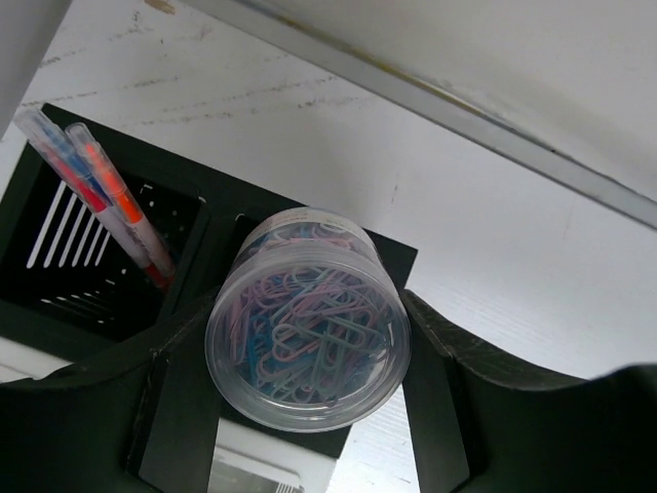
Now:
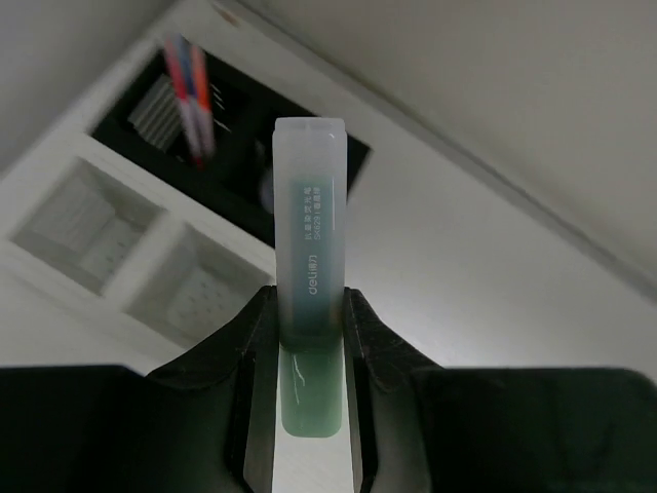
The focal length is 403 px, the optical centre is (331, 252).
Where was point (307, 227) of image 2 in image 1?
out of view
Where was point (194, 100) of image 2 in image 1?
[117, 211]
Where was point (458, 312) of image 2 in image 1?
hidden
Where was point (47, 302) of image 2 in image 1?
hidden
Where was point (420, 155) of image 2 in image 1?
[467, 163]
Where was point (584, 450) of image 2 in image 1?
on the gripper
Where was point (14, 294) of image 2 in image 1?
out of view
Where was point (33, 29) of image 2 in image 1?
out of view
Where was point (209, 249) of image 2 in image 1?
hidden
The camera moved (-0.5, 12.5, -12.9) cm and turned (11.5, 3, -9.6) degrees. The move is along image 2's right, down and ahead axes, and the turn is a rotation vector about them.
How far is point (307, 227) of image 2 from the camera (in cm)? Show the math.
In image 1: out of view, so can't triangulate
Depth: about 12.8 cm
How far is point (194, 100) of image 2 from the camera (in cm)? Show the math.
In image 1: (117, 211)
Lens distortion: small
Without the rotation = (117, 211) rotated by (-11.5, -3, 9.6) degrees = (95, 254)
Parallax in y = 254 - 100 = 154 px
Pixels from centre = 254 - 252 = 2 px
Depth = (focal length * move down - pixels from centre * move ahead) / parallax = (403 * 12.5 - 2 * (-12.9)) / 154 = (5037.5 - (-25.8)) / 154 = 5063.3 / 154 = 32.9 cm
